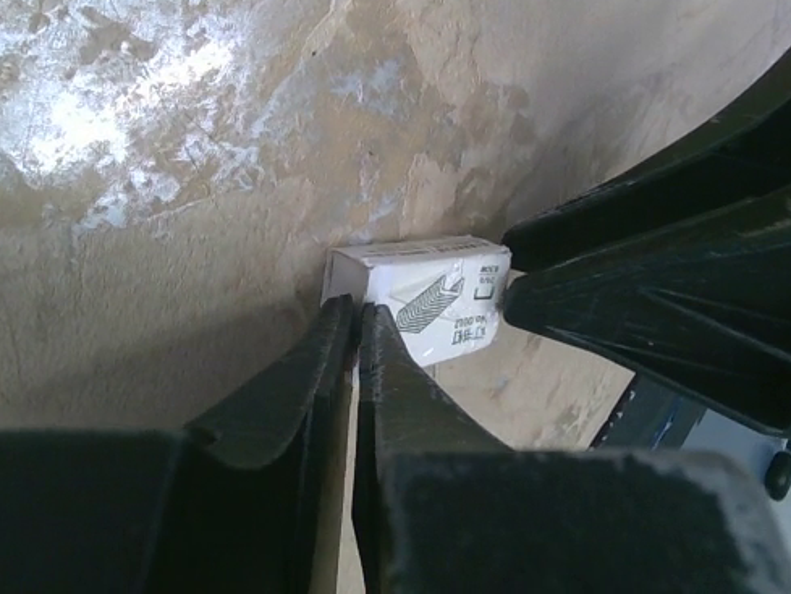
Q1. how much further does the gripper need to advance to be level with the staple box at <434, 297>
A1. 0.4 in

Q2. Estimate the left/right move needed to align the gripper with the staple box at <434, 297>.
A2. 0.7 in right

